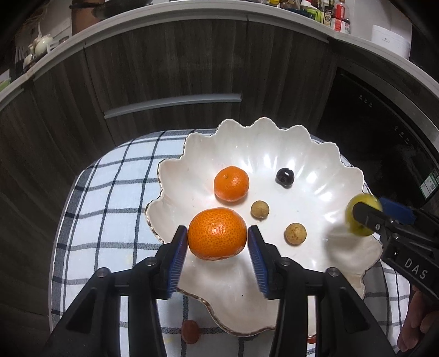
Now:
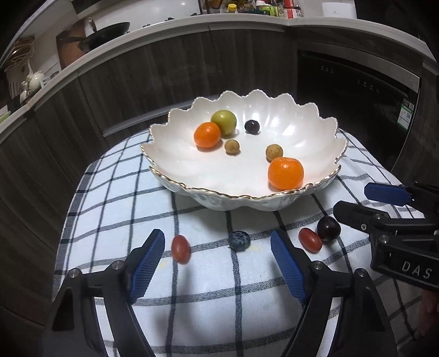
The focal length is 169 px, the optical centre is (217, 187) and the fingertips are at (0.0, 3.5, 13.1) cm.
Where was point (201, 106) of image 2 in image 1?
[228, 133]
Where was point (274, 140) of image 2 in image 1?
[305, 201]
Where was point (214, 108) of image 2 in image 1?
[244, 139]
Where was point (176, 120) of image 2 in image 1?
[193, 151]
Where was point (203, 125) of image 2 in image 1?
[229, 172]
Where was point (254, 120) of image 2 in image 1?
[289, 170]
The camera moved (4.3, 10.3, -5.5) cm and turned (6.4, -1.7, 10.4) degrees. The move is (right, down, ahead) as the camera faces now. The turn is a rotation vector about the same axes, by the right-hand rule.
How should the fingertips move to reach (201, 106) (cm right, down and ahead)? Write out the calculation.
In image 1: (228, 133)
Lens distortion: too large to triangulate
Estimated depth ~ 30.4 cm
Right of the camera ~ -3.1 cm
Down from the camera ~ -15.9 cm
From the fingertips = (right, down, depth) - fingertips = (-3.1, -15.9, 30.4) - (0.0, 3.5, 13.1) = (-3.1, -19.4, 17.3) cm
Between the fingers? no
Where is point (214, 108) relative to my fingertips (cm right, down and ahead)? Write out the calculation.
In image 1: (244, 139)
Lens distortion: too large to triangulate
Estimated depth ~ 31.0 cm
Right of the camera ~ -0.6 cm
Down from the camera ~ -15.7 cm
From the fingertips = (right, down, depth) - fingertips = (-0.6, -15.7, 31.0) - (0.0, 3.5, 13.1) = (-0.6, -19.2, 17.9) cm
Between the fingers? no
